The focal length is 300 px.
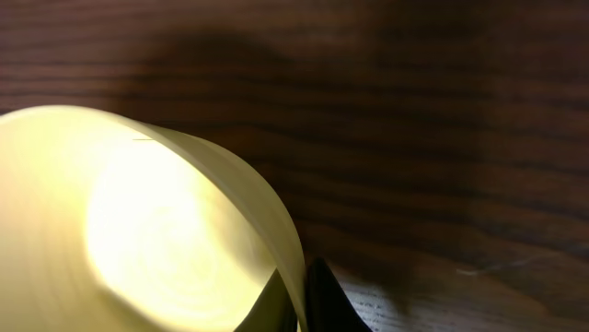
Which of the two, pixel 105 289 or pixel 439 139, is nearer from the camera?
pixel 439 139

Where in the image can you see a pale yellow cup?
(138, 241)

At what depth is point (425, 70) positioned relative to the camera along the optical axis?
100mm

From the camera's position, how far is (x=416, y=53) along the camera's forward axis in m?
0.100

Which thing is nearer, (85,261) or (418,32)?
(418,32)

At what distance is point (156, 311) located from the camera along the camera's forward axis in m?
0.124

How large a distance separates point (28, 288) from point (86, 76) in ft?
0.309

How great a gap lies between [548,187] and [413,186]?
4.0 centimetres

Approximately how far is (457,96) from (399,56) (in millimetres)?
23

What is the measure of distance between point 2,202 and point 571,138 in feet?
0.613

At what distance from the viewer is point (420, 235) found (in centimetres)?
10.4

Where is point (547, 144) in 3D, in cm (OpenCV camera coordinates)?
(7.7, -0.7, 9.1)

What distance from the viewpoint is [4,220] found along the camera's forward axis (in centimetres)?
10.5

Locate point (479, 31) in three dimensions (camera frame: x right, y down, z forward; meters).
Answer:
(0.058, -0.043, 0.094)

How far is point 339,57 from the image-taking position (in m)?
0.107

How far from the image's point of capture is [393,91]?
0.103 metres

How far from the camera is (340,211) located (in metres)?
0.112
